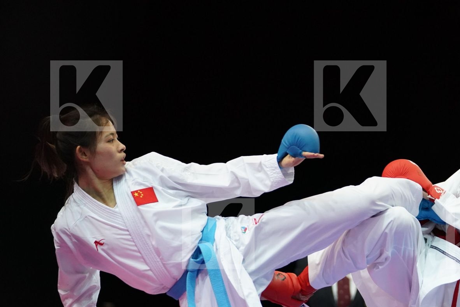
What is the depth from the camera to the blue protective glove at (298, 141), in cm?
930.0
